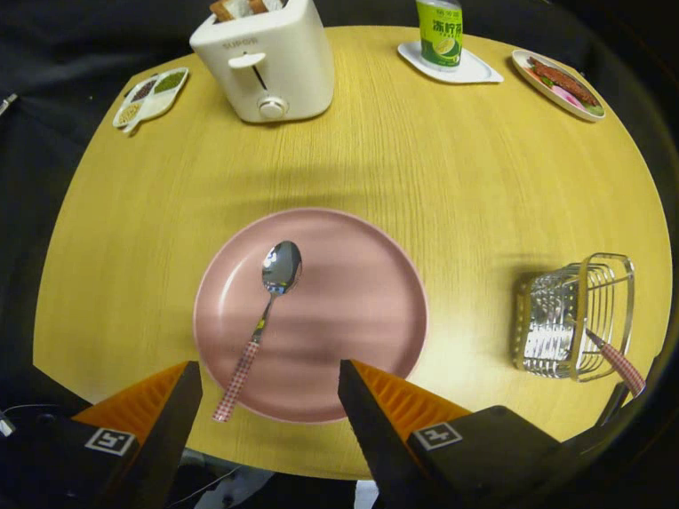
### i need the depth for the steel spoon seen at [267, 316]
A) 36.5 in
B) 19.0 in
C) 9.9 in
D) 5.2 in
C

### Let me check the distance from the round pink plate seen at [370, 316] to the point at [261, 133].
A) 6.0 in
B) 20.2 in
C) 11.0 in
C

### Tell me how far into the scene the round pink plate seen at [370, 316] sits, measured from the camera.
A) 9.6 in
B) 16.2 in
A

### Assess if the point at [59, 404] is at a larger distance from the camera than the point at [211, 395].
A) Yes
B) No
A

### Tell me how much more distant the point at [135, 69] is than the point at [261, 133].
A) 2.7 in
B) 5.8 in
B

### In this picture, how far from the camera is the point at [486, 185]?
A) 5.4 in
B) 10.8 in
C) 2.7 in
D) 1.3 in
B

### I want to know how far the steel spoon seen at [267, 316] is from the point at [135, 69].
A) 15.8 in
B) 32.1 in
B

